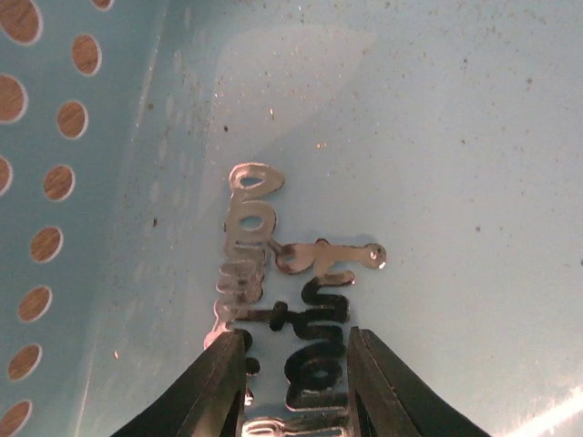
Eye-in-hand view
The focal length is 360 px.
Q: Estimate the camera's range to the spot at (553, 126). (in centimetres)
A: roughly 8.6 centimetres
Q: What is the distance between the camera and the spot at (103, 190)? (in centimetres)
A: roughly 9.5 centimetres
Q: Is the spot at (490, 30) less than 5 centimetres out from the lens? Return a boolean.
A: false
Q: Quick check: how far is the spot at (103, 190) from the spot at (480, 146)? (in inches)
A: roughly 3.9 inches
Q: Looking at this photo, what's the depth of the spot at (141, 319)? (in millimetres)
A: roughly 103 millimetres
